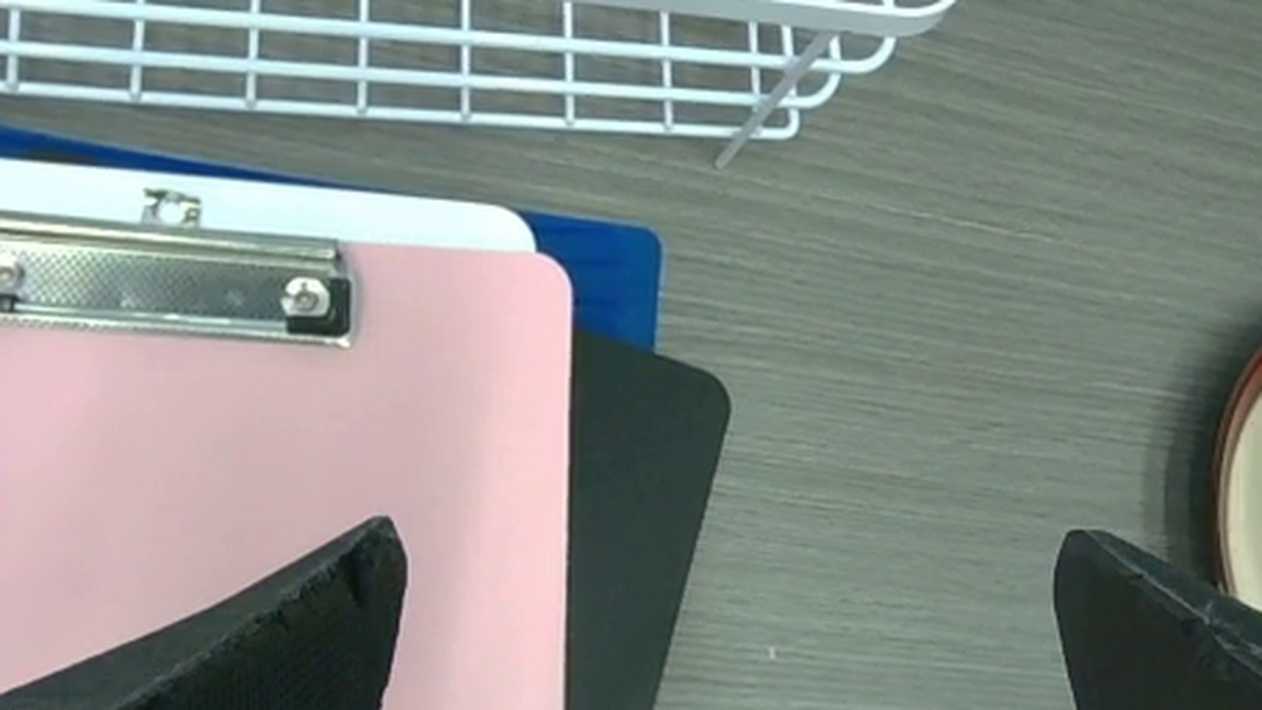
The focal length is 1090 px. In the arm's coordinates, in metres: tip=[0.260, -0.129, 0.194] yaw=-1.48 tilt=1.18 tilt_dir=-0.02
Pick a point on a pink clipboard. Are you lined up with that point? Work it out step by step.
Pink clipboard: pixel (87, 483)
Where the gripper would land, going straight down: (574, 660)
Offset right in the picture: about -0.126 m
Offset up in the picture: about 0.038 m
Picture right, in the arm's axes = (cos(yaw), sin(yaw)) = (cos(-1.48), sin(-1.48)) = (0.091, -0.996)
Picture up, in the arm's axes = (-sin(yaw), cos(yaw)) = (0.996, 0.091)
Move = offset right * picture right + offset up * picture up = -0.126 * (0.091, -0.996) + 0.038 * (0.996, 0.091) = (0.026, 0.129) m
New position = tip + move = (0.260, -0.129) + (0.026, 0.129) = (0.286, 0.000) m
Length of the move = sqrt(0.026^2 + 0.129^2) = 0.132 m
Lined up (within 0.02 m)? 0.132 >= 0.02, so no
